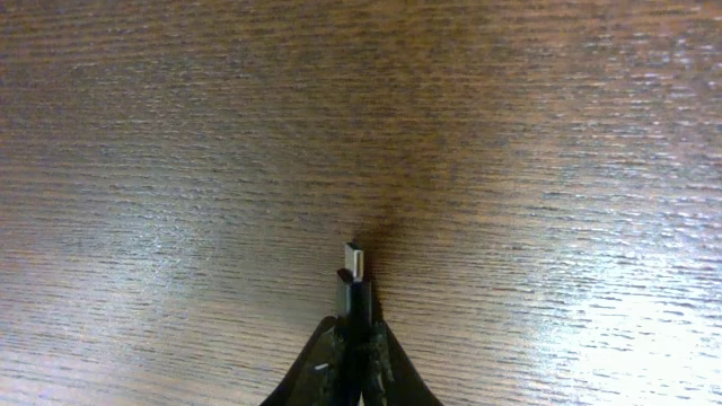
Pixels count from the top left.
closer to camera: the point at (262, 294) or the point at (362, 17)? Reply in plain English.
Going with the point at (362, 17).
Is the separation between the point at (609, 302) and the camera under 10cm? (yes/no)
Yes
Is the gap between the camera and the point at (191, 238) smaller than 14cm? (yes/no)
Yes
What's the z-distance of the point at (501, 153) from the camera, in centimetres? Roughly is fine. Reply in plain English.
I'd say 7cm.
